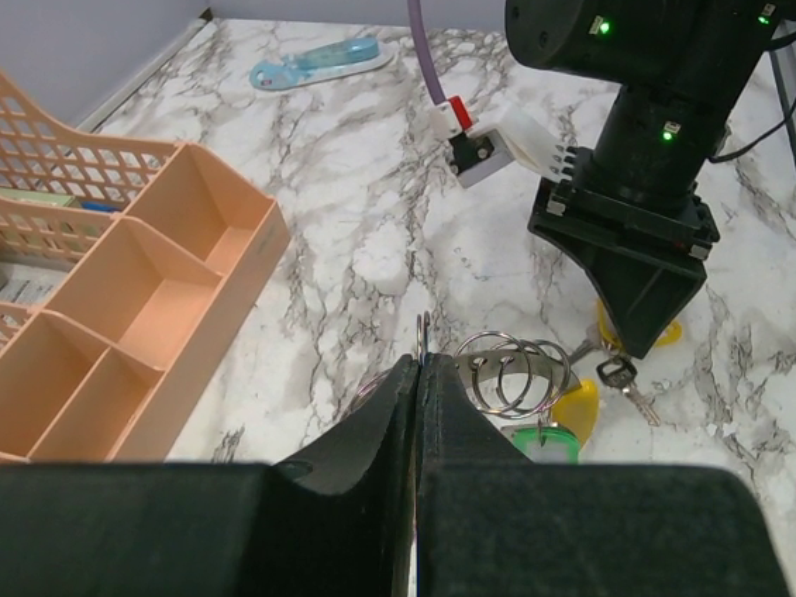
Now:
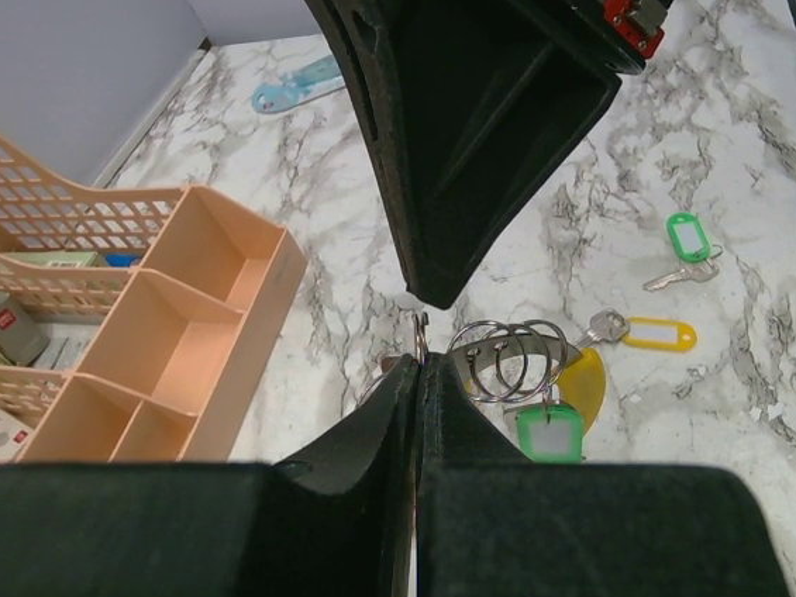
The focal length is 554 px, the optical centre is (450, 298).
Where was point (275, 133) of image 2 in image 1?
[270, 109]
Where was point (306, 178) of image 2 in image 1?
[298, 157]
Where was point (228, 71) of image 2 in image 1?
[229, 43]
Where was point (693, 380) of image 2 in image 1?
[657, 393]
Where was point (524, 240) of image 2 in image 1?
[508, 243]
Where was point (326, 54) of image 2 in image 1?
[331, 42]
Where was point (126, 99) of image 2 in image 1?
[118, 53]
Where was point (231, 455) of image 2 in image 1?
[192, 416]
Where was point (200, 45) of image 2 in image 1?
[202, 15]
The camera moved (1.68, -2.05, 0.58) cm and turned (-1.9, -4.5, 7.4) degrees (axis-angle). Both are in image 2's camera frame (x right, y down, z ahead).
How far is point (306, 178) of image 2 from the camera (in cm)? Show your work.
In image 1: (298, 157)
Lens distortion: small
Corrected for the turn = (298, 157) rotated by (1.9, 4.5, -7.4) degrees = (325, 158)
Disparity in y = 158 - 178 = -20 px
Pixels from centre = 158 - 298 = -140 px
Depth = (focal length × move down - pixels from centre × move ahead) / disparity = (554 × (-2.05) - (-140) × 0.58) / (-20) = (-1135.7 - (-81.2)) / (-20) = -1054.5 / (-20) = 52.7 cm
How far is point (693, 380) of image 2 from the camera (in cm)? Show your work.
In image 1: (657, 393)
Lens distortion: small
Corrected for the turn = (657, 393) rotated by (1.9, 4.5, -7.4) degrees = (717, 346)
Disparity in y = 346 - 380 = -34 px
Pixels from centre = 346 - 298 = 48 px
Depth = (focal length × move down - pixels from centre × move ahead) / disparity = (554 × (-2.05) - 48 × 0.58) / (-34) = (-1135.7 - 27.84) / (-34) = -1163.54 / (-34) = 34.2 cm
